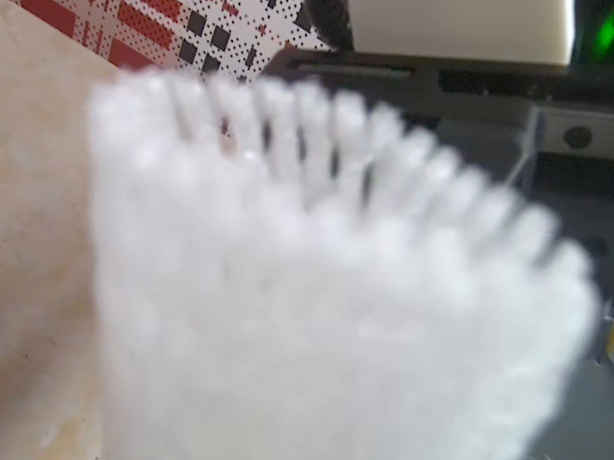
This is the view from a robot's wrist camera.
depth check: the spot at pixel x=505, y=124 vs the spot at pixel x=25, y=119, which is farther the spot at pixel x=25, y=119
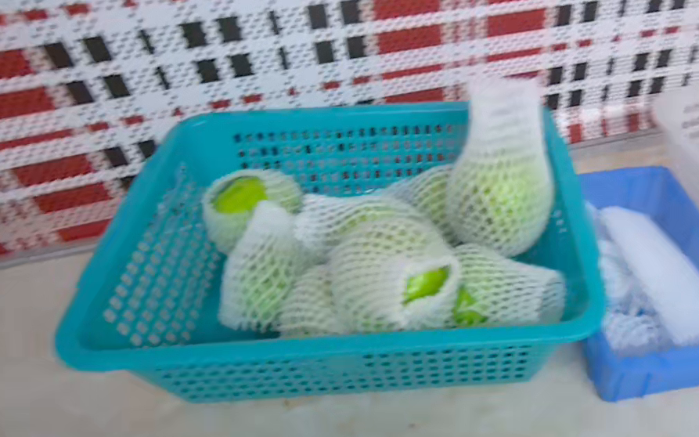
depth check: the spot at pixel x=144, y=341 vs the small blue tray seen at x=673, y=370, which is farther the spot at pixel x=144, y=341
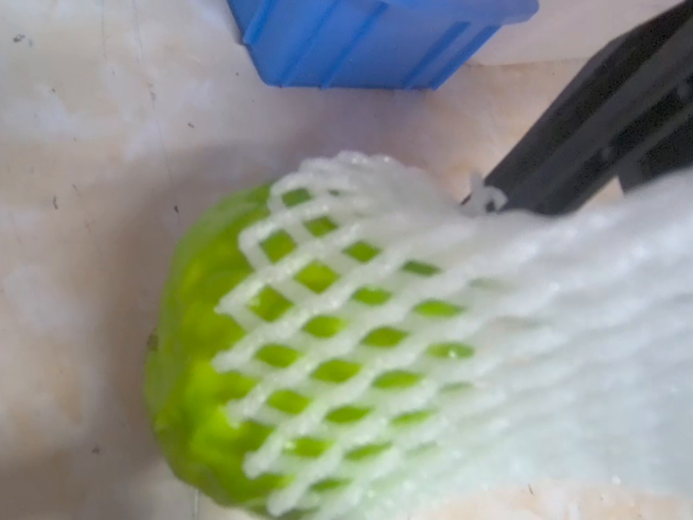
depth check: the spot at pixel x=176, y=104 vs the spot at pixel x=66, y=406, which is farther the spot at pixel x=176, y=104
